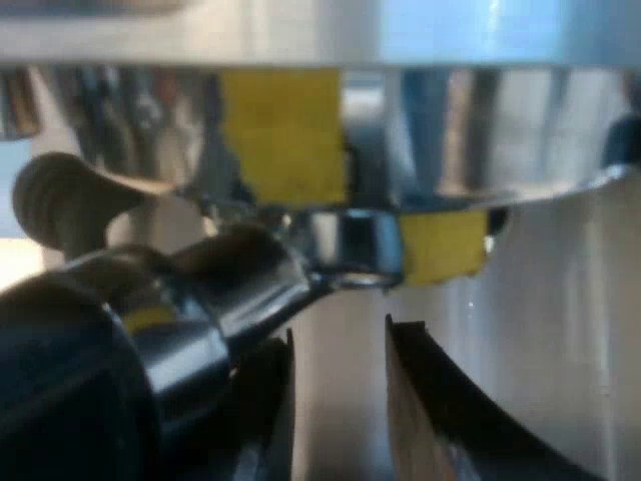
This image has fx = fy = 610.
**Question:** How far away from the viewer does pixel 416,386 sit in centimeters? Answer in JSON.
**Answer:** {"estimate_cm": 8.2}

